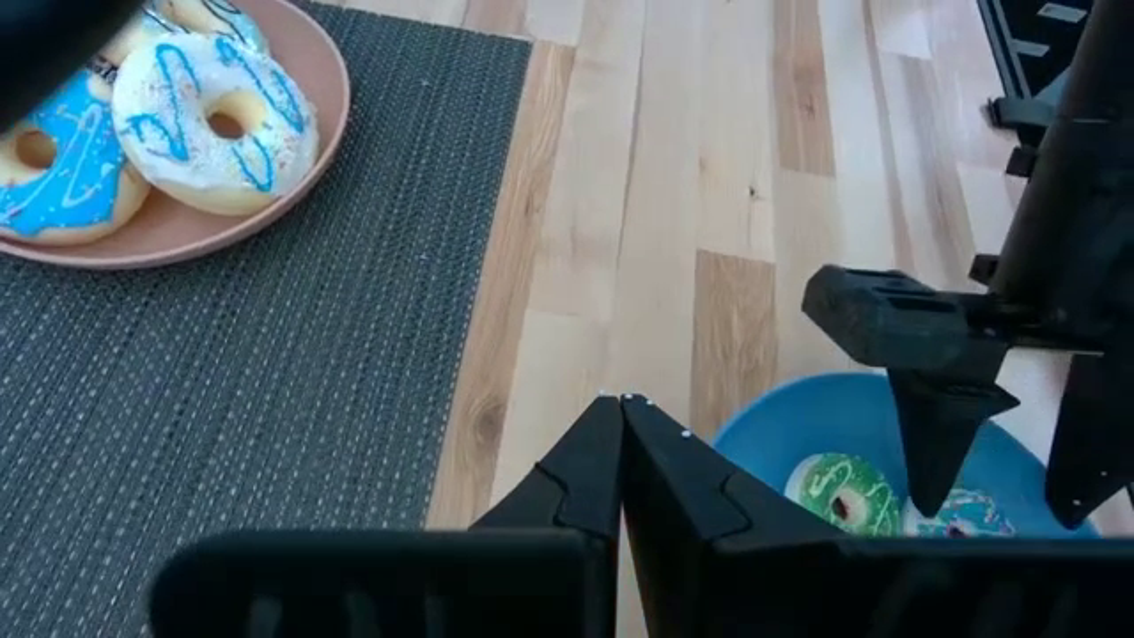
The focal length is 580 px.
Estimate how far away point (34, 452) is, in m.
0.232
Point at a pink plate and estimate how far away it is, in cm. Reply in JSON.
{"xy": [174, 233], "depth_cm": 27.4}
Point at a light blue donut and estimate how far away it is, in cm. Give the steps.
Position in the image: (64, 201)
Opposite edges: (49, 227), (88, 71)
Span in the image = √((88 − 49)² + (227 − 71)²) = 161 px
Real span ≈ 7.0 cm
Depth = focal length × real span / span in the image = 580 × 7.0 / 161 = 25.2 cm
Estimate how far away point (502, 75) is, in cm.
36.0
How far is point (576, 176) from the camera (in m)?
0.333
